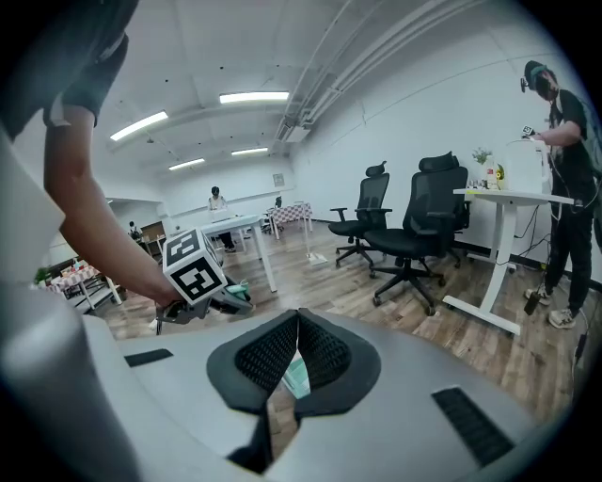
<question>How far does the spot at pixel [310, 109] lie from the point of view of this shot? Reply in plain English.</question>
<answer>Maybe 2.63 m.</answer>
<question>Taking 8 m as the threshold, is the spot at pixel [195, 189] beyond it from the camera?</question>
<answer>no</answer>
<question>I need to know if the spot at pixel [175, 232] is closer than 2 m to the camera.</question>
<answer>no</answer>
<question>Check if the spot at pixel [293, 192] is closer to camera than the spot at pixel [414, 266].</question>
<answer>no</answer>
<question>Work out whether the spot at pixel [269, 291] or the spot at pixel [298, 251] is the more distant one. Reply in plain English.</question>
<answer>The spot at pixel [298, 251].</answer>
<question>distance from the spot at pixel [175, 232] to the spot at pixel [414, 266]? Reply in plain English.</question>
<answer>Around 7.04 m.</answer>
